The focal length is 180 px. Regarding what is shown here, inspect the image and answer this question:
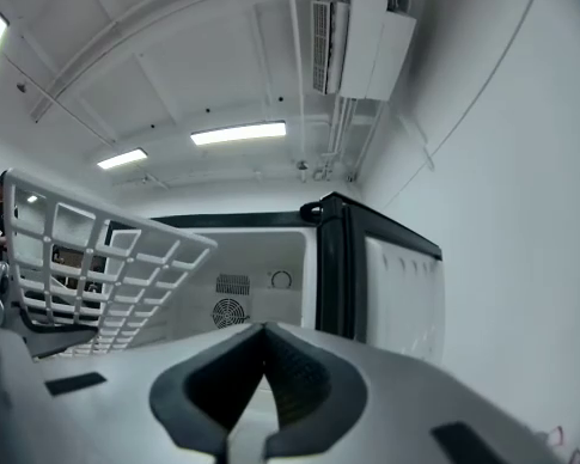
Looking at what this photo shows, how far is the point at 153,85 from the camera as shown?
5.038ft

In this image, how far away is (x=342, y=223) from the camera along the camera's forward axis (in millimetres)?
177

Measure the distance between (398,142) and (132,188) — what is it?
17.840 feet

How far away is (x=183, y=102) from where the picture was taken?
1957 mm

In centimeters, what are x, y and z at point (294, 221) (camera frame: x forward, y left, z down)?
(22.8, -0.6, -1.3)

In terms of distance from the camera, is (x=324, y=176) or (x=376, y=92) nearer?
(x=376, y=92)

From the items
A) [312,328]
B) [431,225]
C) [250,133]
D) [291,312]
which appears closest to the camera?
[312,328]

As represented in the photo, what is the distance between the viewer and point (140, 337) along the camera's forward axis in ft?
0.954

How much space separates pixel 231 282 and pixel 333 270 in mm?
323

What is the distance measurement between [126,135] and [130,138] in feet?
0.332

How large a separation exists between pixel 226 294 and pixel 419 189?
193.6 centimetres

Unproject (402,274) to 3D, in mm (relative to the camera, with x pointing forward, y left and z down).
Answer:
(249, -168, 62)

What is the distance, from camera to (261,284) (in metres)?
0.412

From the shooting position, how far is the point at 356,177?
10.695 feet

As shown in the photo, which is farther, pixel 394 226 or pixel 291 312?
pixel 291 312

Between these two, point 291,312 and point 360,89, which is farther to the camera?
point 360,89

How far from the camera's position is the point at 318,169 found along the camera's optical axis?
10.229ft

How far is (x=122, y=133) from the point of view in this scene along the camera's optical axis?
217.7cm

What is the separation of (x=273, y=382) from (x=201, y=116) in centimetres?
311.2

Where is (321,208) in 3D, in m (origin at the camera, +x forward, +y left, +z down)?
(0.198, -0.034, -0.026)

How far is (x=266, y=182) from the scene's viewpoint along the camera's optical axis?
132.53 inches

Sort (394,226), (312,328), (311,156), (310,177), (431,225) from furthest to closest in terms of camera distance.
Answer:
(310,177)
(311,156)
(431,225)
(394,226)
(312,328)

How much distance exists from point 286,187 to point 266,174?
1.482 ft
